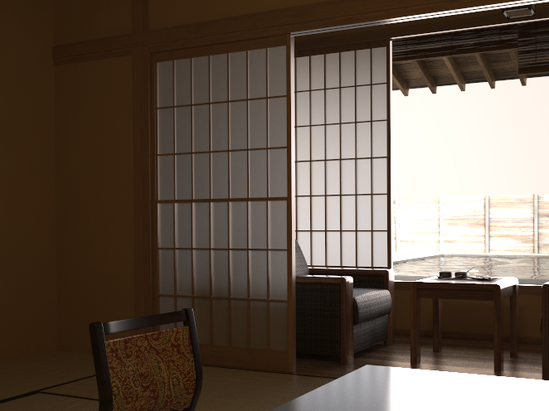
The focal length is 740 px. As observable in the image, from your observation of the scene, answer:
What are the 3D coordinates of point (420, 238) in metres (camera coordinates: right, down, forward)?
(2.37, 0.53, 11.81)

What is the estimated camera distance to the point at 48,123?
5.02 metres

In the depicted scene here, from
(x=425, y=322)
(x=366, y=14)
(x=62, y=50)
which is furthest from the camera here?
(x=425, y=322)

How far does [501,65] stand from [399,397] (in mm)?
5330

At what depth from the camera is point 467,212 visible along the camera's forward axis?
37.6ft

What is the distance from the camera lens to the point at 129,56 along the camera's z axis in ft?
15.6

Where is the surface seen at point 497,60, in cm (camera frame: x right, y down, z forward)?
(203, -132, 668)

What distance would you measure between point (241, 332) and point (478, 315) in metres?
2.77

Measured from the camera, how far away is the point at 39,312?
4.90 m

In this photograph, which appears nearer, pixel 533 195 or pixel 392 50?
pixel 392 50

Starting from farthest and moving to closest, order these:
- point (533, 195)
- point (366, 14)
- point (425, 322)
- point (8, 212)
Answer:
point (533, 195), point (425, 322), point (8, 212), point (366, 14)

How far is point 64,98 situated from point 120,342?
9.81ft

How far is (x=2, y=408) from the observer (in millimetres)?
3457

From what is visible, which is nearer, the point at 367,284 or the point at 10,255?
the point at 10,255

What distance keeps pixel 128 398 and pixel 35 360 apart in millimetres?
2484

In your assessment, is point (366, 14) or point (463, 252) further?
point (463, 252)

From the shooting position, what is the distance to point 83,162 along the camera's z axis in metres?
4.94

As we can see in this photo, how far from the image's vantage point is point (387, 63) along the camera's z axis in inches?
224

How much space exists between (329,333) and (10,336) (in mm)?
2026

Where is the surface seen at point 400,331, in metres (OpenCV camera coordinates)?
(0.97, 0.97, 5.60)

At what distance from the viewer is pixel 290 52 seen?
4.22 meters

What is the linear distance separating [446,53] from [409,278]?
1908 millimetres

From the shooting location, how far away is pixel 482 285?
13.8 ft
